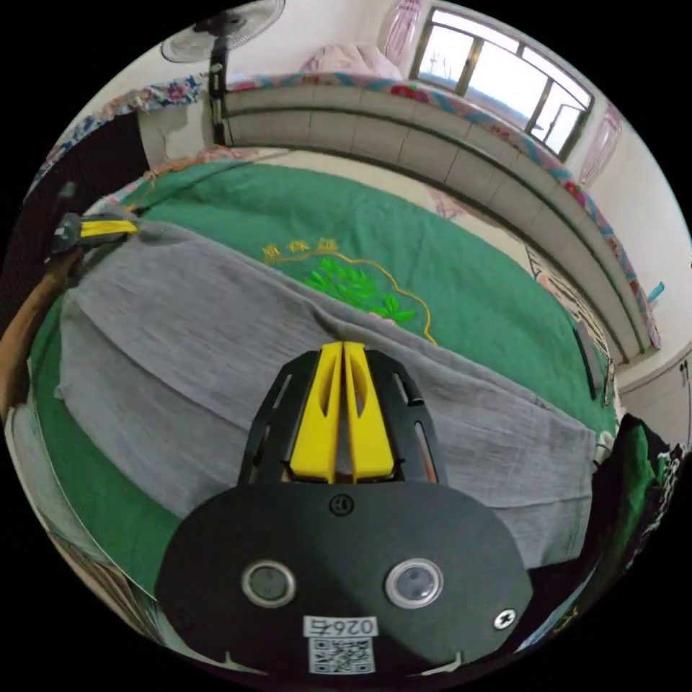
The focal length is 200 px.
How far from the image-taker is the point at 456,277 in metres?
0.277

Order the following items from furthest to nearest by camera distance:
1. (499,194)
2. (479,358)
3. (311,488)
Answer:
1. (499,194)
2. (479,358)
3. (311,488)

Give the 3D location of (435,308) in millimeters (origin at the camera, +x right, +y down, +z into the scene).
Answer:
(114, -56, 247)

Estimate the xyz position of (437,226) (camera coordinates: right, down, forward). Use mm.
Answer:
(173, -239, 325)

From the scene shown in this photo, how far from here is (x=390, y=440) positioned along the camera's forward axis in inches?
2.68

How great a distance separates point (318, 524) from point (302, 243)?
0.312m

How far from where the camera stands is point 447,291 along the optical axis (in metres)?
0.262

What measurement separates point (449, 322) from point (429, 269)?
92mm

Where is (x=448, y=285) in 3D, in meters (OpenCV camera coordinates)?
(0.148, -0.097, 0.267)

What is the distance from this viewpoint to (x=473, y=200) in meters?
0.688

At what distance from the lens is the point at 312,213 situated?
29.5cm

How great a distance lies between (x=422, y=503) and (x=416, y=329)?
0.207m

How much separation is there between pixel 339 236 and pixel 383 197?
0.171m

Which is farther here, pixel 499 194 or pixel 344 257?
pixel 499 194

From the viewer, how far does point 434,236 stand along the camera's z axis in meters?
0.309

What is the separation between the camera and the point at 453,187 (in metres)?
0.687

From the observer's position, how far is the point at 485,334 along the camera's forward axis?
0.243 metres

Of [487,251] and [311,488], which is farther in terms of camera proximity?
[487,251]

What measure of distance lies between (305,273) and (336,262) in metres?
0.045

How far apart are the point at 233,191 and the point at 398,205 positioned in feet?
1.165

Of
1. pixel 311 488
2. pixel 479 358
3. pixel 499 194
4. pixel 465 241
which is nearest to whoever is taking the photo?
pixel 311 488

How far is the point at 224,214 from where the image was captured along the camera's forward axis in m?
0.296

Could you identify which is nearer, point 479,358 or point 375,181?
point 479,358
